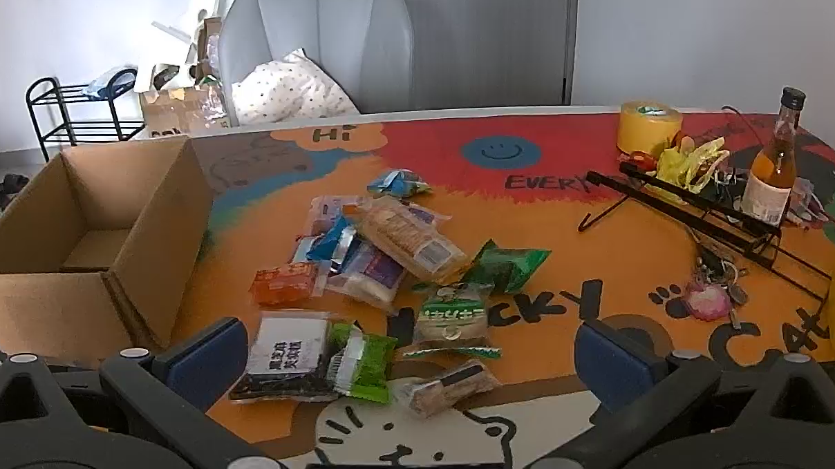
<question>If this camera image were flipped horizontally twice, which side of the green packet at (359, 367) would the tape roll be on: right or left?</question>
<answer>Right</answer>
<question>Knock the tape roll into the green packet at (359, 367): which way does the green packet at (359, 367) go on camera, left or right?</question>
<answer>Left</answer>
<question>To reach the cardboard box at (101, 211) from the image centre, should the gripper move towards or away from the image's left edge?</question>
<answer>Towards</answer>
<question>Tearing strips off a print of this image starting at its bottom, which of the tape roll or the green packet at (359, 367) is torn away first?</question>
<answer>The green packet</answer>
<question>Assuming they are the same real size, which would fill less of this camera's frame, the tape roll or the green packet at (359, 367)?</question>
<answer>The tape roll</answer>
